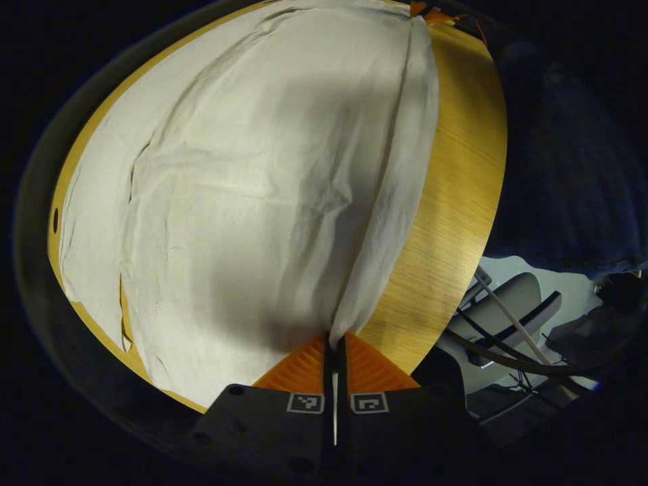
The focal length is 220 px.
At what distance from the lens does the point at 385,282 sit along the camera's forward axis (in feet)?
0.420

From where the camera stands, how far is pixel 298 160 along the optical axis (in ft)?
0.419

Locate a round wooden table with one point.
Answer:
[463, 175]

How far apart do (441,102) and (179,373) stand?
1.245 feet

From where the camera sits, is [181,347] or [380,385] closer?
[380,385]

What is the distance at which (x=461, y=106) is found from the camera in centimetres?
11.3

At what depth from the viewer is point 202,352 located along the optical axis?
14.4 cm

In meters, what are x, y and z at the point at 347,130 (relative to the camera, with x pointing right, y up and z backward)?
(0.014, 0.084, -0.124)

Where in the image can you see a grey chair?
[523,290]

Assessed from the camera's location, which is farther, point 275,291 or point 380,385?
point 275,291

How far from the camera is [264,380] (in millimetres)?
79

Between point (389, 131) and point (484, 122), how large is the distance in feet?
0.304

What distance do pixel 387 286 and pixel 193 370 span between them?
20.5 cm

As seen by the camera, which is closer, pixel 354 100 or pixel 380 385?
pixel 380 385

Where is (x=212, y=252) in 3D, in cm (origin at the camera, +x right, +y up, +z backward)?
(-7.7, -0.7, -13.5)

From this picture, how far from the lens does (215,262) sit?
13.5 centimetres

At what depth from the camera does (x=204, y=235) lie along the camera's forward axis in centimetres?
13.4

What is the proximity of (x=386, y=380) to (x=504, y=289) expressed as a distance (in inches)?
20.93

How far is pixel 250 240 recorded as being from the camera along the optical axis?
0.133 meters
